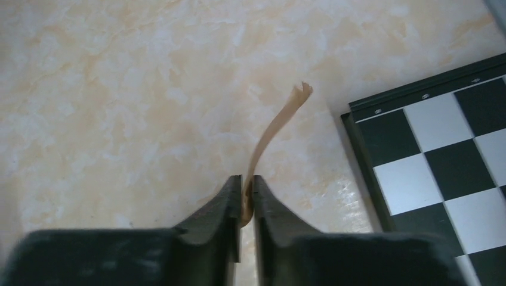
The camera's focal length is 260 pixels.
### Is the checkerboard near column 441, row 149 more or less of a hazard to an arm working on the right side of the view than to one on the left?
more

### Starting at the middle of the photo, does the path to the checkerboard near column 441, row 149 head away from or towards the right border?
towards

